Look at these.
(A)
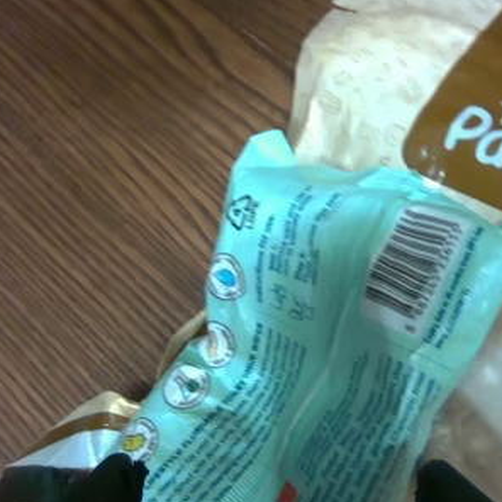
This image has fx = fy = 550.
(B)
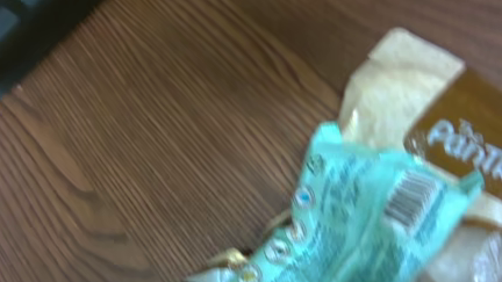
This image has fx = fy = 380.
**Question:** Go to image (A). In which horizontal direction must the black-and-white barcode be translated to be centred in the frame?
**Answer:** Left

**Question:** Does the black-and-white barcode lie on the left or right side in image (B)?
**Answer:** Right

